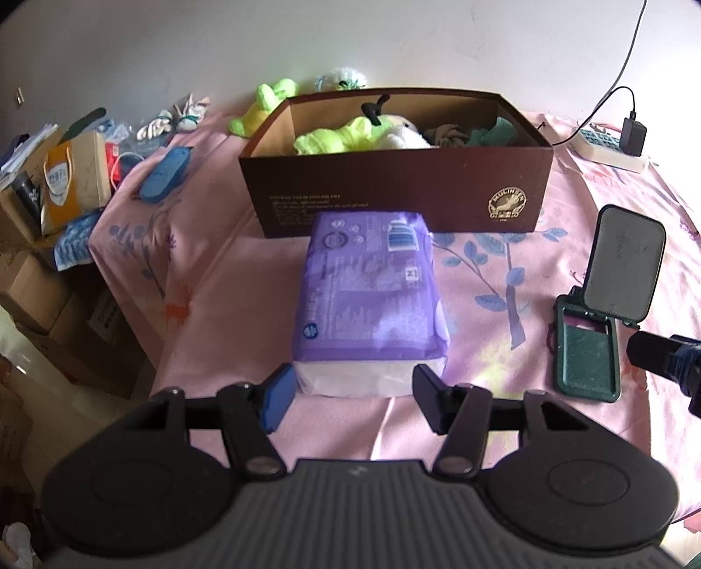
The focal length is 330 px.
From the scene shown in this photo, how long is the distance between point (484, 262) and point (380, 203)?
11.8 centimetres

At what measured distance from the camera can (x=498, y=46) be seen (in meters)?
0.495

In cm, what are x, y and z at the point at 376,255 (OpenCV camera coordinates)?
(1.2, -2.6, 24.6)

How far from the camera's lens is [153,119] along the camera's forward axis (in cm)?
65.8

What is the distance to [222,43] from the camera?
56.1 cm

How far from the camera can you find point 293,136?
445 millimetres

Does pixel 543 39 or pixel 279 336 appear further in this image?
pixel 543 39

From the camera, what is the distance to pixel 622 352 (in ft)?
0.731

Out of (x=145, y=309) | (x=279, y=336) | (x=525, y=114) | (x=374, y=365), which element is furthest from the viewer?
(x=525, y=114)

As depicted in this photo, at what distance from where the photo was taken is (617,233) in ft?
0.586

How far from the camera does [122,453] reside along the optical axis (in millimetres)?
52

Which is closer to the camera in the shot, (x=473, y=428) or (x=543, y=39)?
(x=473, y=428)

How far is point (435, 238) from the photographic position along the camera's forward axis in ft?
1.107

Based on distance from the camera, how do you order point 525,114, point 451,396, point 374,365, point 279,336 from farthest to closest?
point 525,114, point 279,336, point 374,365, point 451,396

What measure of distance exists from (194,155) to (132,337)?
0.857 m

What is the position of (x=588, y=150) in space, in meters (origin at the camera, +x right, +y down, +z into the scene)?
(0.399, -0.246, 0.430)

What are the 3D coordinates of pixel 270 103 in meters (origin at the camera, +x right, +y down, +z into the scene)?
(-0.175, -0.363, 0.542)

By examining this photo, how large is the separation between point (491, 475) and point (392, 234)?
219mm

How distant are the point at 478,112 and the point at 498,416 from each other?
1.469 ft

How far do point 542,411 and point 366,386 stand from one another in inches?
5.73

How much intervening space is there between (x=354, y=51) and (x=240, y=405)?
2.395 ft

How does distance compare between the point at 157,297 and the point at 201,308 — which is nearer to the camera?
the point at 201,308

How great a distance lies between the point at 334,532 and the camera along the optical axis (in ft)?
0.139
